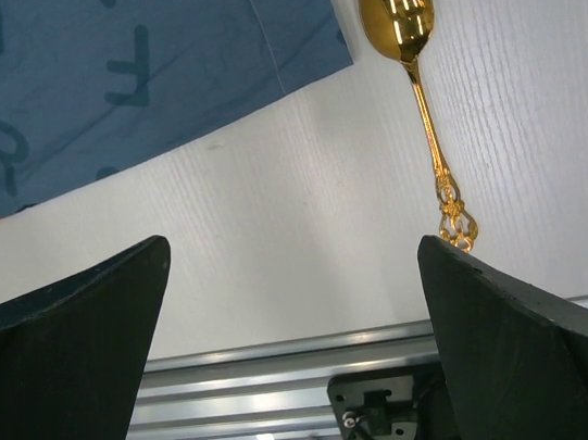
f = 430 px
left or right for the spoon right
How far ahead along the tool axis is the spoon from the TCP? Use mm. roughly 152 millimetres
